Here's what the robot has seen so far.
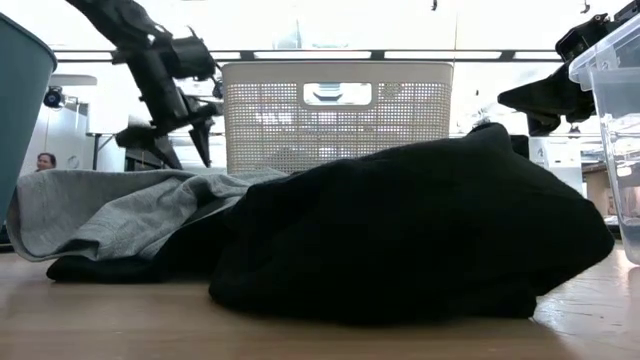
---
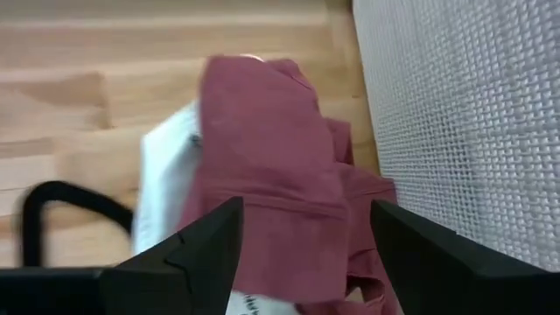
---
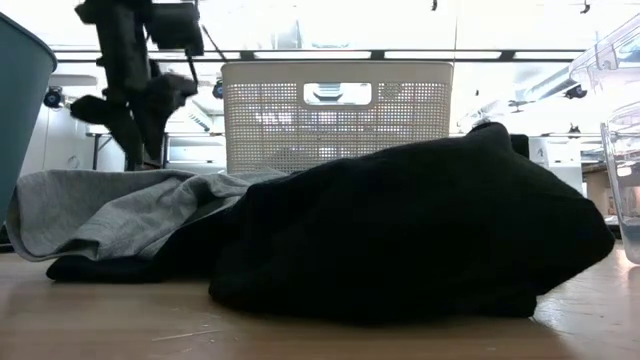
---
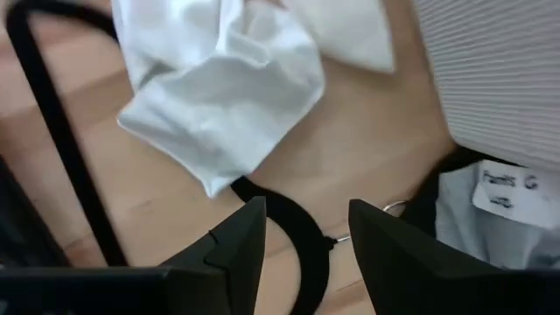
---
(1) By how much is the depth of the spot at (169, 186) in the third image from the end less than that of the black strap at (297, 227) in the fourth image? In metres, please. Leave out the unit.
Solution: 0.047
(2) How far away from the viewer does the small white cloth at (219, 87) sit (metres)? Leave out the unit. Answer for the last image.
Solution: 0.178
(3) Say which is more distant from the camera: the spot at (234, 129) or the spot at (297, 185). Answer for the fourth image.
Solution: spot at (297, 185)
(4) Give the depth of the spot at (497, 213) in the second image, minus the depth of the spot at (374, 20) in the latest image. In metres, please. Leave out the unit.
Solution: -0.046
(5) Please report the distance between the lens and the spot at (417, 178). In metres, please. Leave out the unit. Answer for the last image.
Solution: 0.233
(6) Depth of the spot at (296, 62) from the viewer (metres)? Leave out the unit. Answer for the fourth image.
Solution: 0.181
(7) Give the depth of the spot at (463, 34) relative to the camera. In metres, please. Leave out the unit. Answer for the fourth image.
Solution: 0.158
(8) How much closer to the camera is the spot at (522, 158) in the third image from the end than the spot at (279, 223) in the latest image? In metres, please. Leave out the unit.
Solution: 0.096
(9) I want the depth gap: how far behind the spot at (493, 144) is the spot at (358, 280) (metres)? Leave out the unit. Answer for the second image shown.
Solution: 0.077
